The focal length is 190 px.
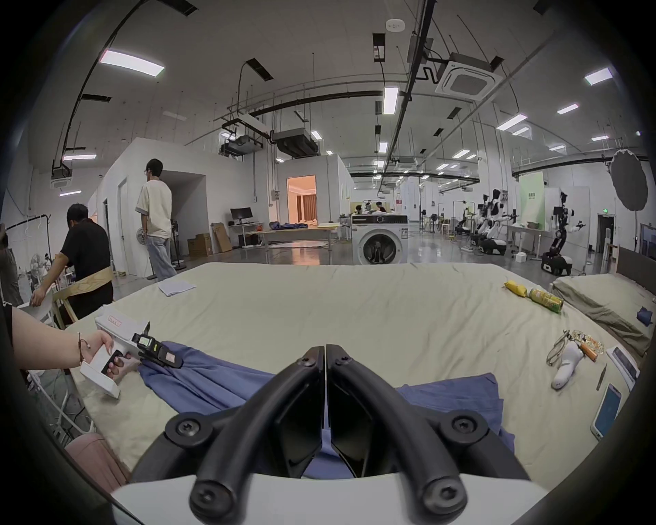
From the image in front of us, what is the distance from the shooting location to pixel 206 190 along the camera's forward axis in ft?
15.092

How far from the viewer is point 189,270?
1.055m

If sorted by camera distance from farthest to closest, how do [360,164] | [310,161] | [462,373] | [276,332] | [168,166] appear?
[360,164] > [310,161] > [168,166] > [276,332] > [462,373]

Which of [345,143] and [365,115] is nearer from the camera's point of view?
[365,115]

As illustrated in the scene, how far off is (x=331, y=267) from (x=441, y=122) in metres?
9.649

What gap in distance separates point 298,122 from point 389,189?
4.977 metres

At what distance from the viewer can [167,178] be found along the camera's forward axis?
3738 millimetres

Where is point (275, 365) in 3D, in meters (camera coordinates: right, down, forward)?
(-0.109, 0.210, 0.356)

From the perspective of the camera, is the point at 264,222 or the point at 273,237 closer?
the point at 273,237

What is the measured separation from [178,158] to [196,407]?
5.634 meters

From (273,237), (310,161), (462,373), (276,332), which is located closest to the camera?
(462,373)

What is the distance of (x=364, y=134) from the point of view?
7925mm

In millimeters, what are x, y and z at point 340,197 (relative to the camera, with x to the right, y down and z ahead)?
(420, -2348, 6737)

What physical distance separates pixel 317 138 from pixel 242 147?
430.5 cm

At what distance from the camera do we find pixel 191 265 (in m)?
3.854

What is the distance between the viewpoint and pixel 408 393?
0.257 meters

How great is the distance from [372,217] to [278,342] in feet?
5.634

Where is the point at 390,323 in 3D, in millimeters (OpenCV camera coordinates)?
(165, 162, 484)

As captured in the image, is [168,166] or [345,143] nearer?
[168,166]

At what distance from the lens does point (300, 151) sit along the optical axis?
19.555ft

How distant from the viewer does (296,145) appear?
17.805 feet

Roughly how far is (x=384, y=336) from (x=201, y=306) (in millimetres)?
618

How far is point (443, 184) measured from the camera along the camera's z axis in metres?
6.992
